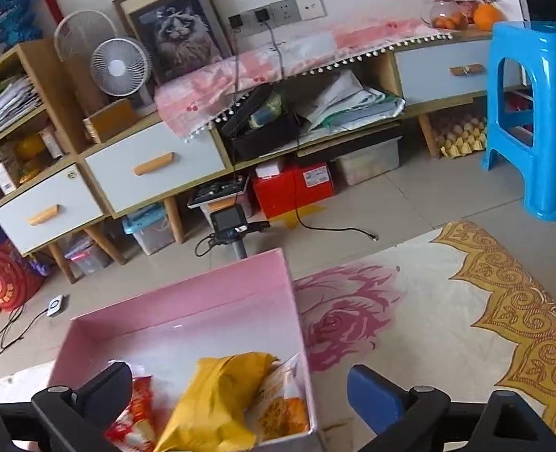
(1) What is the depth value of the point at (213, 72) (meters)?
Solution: Close to 0.980 meters.
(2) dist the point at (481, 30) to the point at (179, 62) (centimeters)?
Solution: 98.8 centimeters or so.
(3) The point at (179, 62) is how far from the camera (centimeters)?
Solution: 110.8 centimeters.
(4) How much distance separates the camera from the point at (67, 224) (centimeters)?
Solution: Depth: 103.8 centimeters.
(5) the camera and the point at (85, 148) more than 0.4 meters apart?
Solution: yep
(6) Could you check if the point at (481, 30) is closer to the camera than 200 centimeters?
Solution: yep
